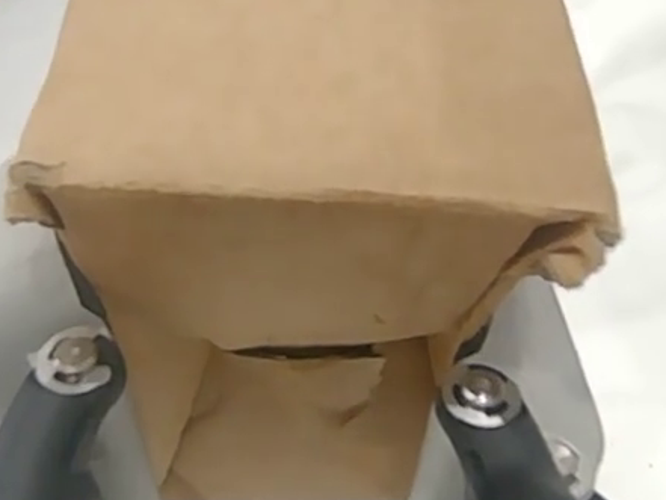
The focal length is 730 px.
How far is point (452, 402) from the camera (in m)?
0.089
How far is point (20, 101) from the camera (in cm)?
187.5
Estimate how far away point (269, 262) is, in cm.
8.6
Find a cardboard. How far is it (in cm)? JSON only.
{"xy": [311, 124], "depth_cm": 7.9}
